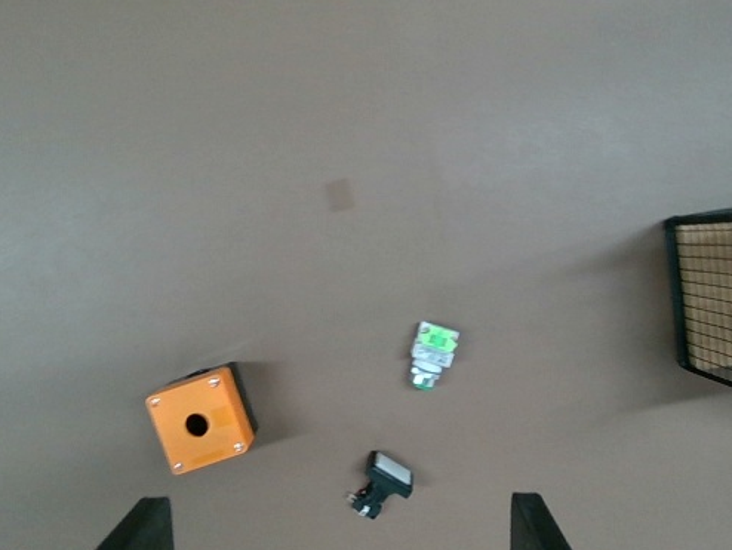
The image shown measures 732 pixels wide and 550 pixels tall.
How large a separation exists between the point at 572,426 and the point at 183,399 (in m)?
0.390

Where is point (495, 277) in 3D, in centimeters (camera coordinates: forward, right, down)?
(57.8, 13.1, 0.3)

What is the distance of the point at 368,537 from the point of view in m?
0.593

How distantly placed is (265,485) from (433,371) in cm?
21.1

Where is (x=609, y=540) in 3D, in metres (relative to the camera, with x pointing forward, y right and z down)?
(0.597, 0.261, 0.284)

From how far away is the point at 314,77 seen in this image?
1.851 feet

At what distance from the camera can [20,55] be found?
0.559 metres

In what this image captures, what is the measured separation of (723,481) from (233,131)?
0.628 metres

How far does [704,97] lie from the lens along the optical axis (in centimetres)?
57.1

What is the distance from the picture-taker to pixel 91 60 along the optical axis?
56.0 cm

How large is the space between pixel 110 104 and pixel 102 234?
0.126 metres

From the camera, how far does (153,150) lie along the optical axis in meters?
0.566

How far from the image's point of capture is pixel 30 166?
566mm

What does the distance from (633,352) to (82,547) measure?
0.606 metres

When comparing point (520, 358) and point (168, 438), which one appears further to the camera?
point (520, 358)

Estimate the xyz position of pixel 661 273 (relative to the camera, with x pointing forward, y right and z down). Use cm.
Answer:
(58.1, 30.4, -0.2)

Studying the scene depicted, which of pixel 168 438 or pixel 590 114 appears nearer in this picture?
pixel 168 438

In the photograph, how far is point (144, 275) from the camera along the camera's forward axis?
22.58 inches

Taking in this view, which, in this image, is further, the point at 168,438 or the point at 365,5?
the point at 365,5

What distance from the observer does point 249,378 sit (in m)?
0.581

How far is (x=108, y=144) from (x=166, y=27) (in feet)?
0.412
